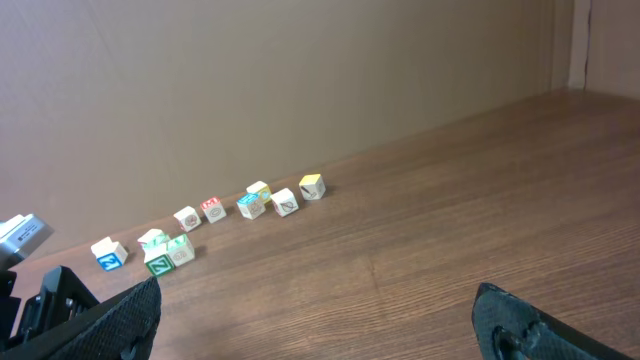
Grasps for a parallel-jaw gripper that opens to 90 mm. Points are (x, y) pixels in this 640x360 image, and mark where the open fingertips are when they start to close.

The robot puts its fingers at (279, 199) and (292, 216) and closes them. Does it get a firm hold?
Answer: Yes

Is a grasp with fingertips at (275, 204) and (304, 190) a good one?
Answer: No

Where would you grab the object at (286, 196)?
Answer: [[270, 214], [301, 200]]

